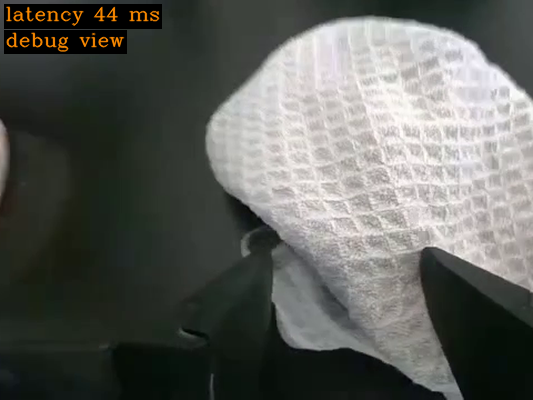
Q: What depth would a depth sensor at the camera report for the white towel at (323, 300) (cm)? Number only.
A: 13.5
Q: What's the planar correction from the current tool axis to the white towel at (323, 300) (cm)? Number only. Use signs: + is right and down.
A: [-0.7, 2.6]
